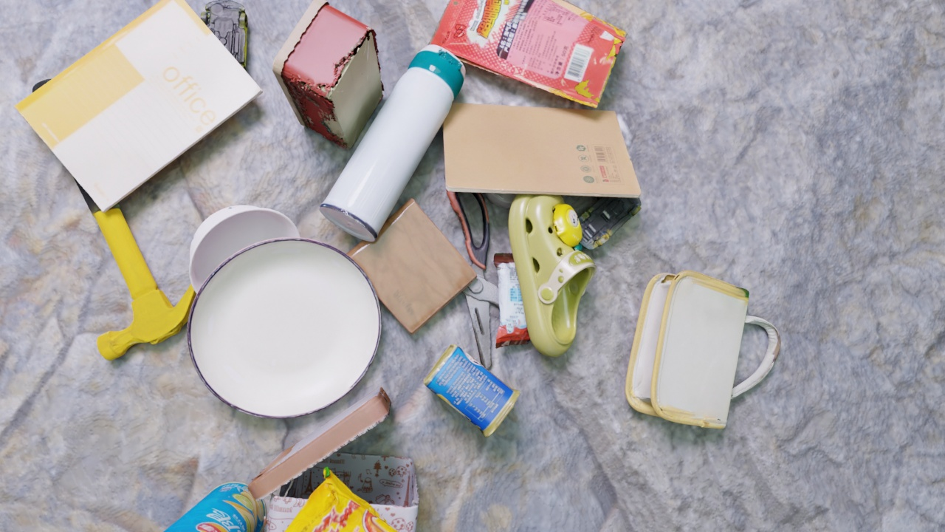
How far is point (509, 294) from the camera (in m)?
0.73
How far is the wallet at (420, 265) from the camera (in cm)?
74.0
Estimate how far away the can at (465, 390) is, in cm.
70.8
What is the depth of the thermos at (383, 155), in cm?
73.0
